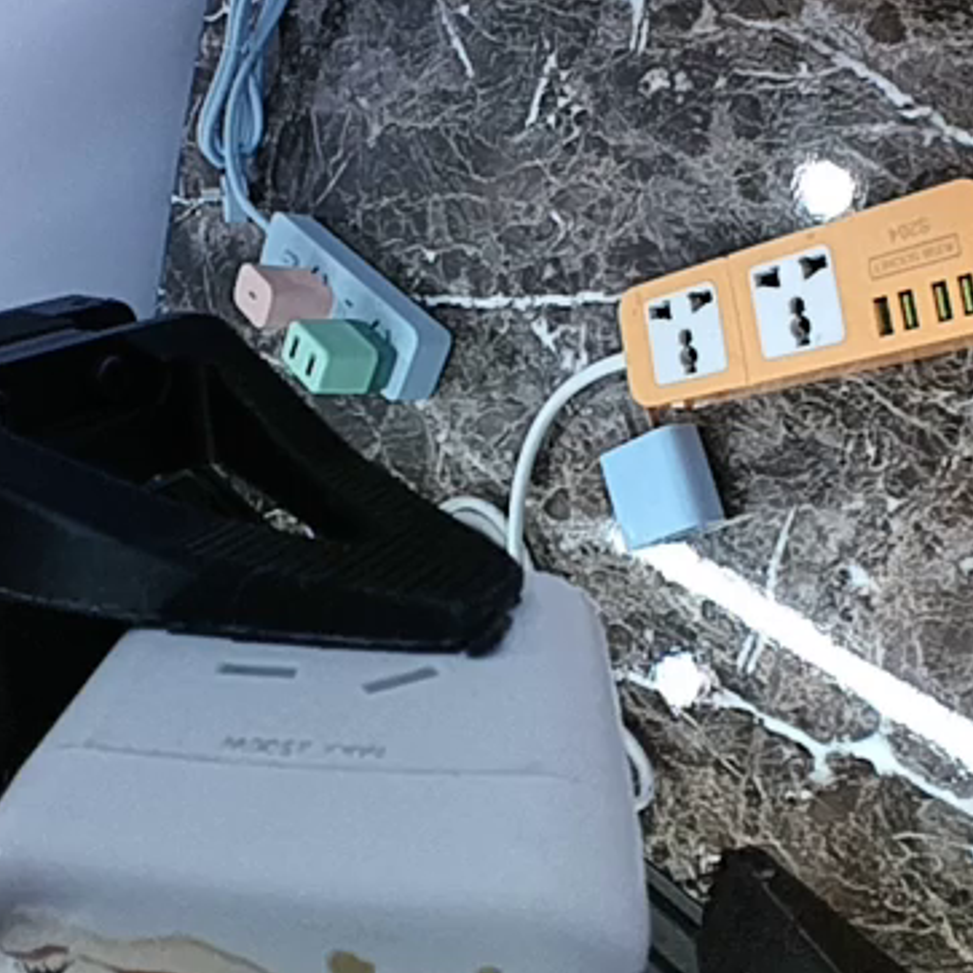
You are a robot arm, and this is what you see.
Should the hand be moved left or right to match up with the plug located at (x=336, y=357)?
Left for the plug located at (x=336, y=357).
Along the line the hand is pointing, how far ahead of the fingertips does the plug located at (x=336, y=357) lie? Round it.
0.37 m.
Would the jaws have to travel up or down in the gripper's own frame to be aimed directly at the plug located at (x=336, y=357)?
You'd move down.
